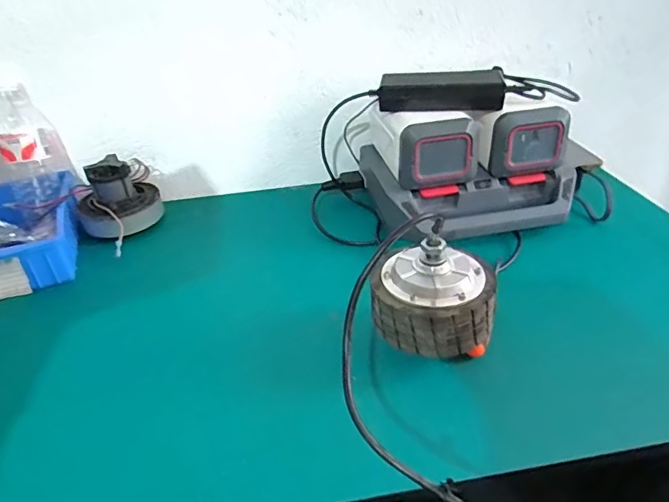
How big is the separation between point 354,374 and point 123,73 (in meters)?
0.60

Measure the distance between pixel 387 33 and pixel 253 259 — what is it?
0.43 m

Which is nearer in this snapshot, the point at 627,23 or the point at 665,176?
the point at 627,23

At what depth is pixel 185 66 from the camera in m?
0.78

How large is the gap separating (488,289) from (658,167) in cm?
85.1

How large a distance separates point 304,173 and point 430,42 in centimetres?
30.9

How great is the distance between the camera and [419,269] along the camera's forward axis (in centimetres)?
48.2

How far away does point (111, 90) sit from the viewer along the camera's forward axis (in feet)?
2.54

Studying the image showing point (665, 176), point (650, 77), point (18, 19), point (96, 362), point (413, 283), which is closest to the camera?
point (413, 283)

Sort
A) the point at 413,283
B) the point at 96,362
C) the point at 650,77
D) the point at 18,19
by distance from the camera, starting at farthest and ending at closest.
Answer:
the point at 650,77 → the point at 18,19 → the point at 96,362 → the point at 413,283

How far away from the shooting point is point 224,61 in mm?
784

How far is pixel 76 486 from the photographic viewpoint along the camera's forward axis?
478 mm

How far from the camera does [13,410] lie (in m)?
0.51

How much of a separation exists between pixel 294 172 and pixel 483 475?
612 mm

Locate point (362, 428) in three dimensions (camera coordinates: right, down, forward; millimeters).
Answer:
(21, 129, 349)

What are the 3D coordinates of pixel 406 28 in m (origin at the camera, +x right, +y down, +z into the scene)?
(0.117, -0.363, 0.787)

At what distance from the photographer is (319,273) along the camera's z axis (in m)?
0.69

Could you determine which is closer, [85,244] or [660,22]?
[85,244]

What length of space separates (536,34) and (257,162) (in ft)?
1.75

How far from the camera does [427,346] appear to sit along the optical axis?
18.18 inches

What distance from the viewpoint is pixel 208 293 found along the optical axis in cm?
67.2

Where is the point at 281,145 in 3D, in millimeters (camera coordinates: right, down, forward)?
(-95, -188, 862)

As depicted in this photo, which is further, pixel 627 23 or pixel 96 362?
pixel 627 23
